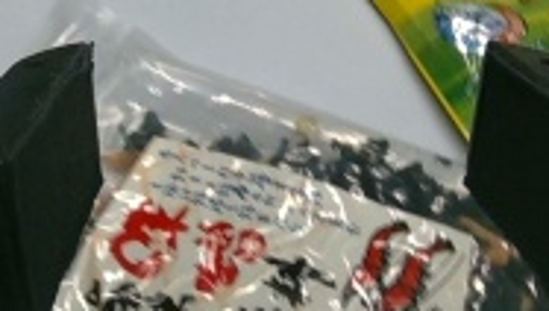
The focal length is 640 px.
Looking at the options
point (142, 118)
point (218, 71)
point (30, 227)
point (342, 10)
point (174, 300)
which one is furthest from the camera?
point (342, 10)

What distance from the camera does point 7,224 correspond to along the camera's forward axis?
0.242ft

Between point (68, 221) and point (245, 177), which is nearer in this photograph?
point (68, 221)

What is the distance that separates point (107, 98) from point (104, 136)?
0.02 meters

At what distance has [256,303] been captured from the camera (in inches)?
7.86

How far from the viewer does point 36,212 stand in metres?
0.08

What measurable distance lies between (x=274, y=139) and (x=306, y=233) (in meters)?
0.05

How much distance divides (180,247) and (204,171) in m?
0.03

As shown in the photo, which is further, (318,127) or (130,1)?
(130,1)

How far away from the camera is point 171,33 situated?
0.29m

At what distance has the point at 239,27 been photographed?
0.30m

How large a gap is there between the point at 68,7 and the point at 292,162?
0.430ft

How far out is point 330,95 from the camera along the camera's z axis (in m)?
0.28

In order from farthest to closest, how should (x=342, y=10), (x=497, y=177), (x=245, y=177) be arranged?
(x=342, y=10) > (x=245, y=177) > (x=497, y=177)

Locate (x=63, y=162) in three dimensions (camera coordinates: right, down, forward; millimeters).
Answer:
(-30, 1, 89)

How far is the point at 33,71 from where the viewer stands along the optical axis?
0.10 meters

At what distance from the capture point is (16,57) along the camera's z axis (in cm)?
26.5

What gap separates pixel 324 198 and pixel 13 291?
6.21 inches

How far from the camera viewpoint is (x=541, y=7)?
0.31 m

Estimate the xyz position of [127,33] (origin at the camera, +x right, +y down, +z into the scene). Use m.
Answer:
(-0.067, -0.055, 0.283)

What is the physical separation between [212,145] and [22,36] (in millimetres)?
100

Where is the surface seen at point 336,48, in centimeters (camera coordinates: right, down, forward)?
(2.9, -5.1, 30.1)

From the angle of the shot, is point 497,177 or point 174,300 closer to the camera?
point 497,177
